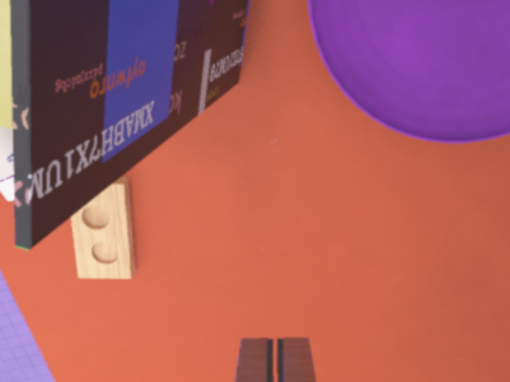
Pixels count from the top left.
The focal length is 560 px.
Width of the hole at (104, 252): 2.1 cm
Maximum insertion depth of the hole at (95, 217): 0.7 cm
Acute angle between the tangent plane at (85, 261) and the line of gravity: 89 deg
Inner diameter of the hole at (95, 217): 2.1 cm
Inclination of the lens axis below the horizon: 64 deg
